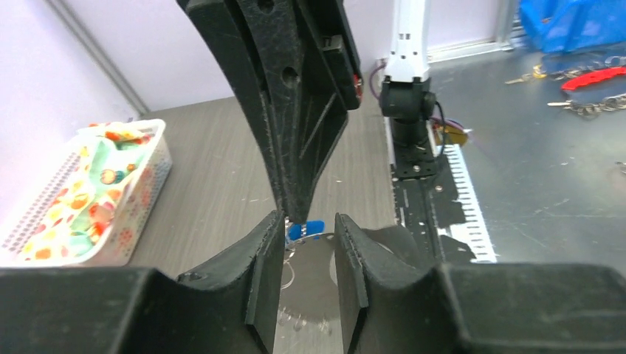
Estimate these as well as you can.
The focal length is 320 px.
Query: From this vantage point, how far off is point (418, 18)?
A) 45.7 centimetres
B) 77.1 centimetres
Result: A) 45.7 centimetres
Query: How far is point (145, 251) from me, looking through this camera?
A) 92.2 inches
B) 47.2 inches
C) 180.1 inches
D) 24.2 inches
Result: D) 24.2 inches
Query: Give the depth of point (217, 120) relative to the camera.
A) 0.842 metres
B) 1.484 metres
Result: A) 0.842 metres
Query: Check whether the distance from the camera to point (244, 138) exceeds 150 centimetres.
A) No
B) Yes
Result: A) No
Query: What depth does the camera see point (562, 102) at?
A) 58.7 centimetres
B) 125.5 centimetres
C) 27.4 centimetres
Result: A) 58.7 centimetres
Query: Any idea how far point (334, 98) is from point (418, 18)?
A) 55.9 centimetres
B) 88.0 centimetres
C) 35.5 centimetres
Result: C) 35.5 centimetres
